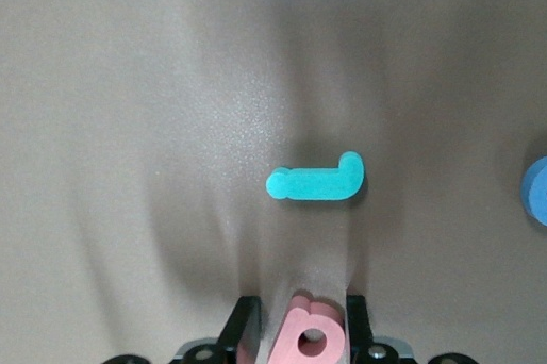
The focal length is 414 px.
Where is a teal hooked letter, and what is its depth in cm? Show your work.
Location: (317, 181)
Opposite edges: (269, 193), (364, 171)
Apparent span = √((364 - 269)² + (193 - 171)²) = 98 px
Actual span ≈ 3.3 cm
Distance from the camera = focal length · actual span / apparent span = 414 · 3.3 / 98 = 13.9 cm
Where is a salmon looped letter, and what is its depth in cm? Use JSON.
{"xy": [307, 341], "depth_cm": 16.0}
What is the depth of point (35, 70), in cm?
14.3
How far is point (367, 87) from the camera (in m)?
0.14
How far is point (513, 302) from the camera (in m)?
0.16
